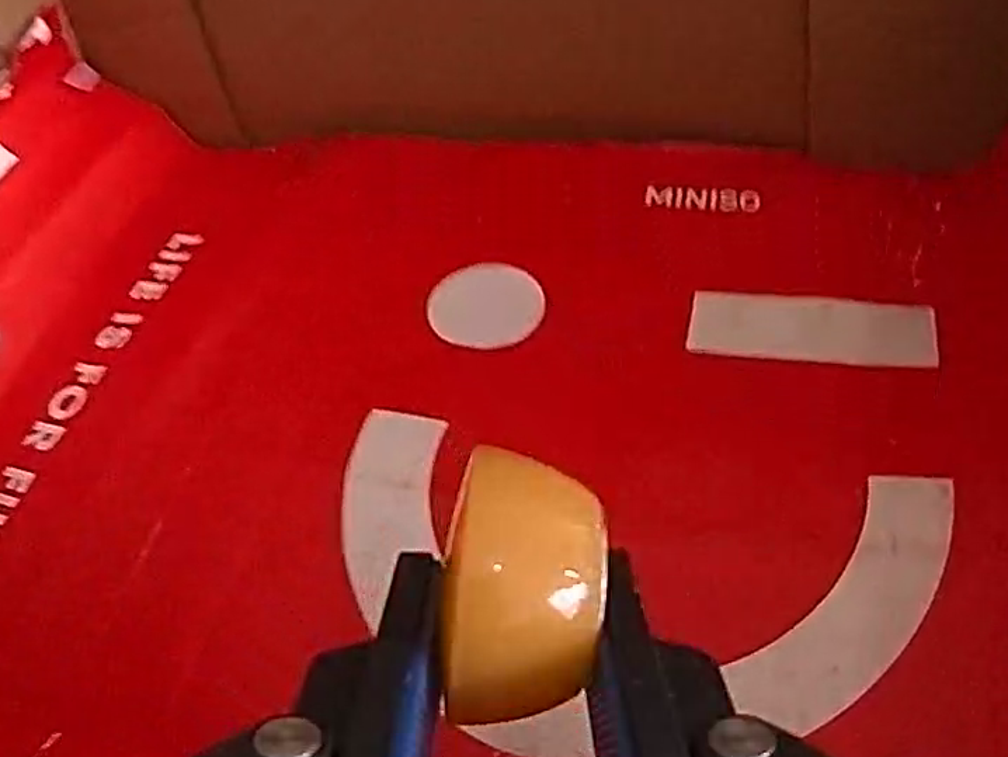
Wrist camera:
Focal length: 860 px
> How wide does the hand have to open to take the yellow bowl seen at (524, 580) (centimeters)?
1.9 centimeters
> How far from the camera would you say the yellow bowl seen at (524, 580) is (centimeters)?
9.8 centimeters
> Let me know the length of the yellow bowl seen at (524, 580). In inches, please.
1.3 inches
